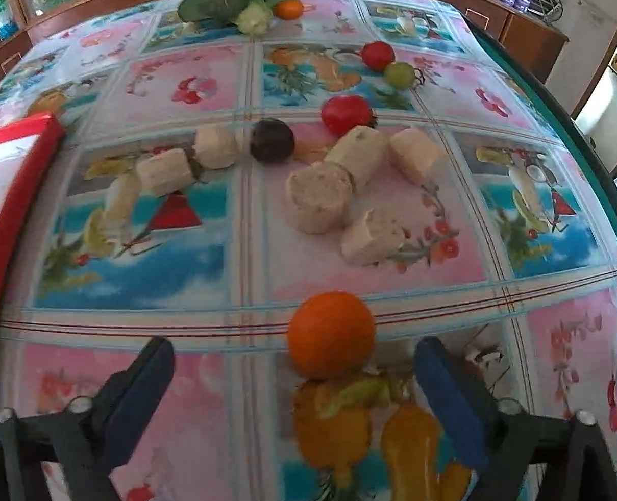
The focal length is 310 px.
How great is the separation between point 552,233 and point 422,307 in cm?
13.4

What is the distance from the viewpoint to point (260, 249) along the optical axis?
0.516ft

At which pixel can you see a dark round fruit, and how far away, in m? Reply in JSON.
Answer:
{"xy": [271, 140], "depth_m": 0.170}

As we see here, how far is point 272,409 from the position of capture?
120 millimetres

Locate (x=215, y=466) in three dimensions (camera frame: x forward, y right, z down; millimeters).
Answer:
(105, -38, 91)

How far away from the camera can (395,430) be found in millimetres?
118

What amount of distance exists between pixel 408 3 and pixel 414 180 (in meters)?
0.387

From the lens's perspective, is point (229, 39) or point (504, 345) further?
point (229, 39)

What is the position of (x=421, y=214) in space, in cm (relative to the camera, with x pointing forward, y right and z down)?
(17.5, 6.6, -2.1)

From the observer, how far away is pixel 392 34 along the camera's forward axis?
315mm

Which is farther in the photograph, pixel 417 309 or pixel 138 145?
pixel 138 145

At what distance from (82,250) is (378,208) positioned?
6.54 inches

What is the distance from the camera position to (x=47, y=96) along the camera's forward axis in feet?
0.768

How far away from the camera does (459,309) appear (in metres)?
0.148

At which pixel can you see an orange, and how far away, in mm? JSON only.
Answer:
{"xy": [329, 334], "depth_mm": 110}

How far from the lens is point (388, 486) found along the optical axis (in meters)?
0.105

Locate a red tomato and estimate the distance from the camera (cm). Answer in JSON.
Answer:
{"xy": [345, 116], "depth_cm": 18.2}

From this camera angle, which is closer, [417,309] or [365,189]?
[417,309]

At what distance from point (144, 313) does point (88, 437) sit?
0.089m

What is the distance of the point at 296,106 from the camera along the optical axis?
0.216 meters
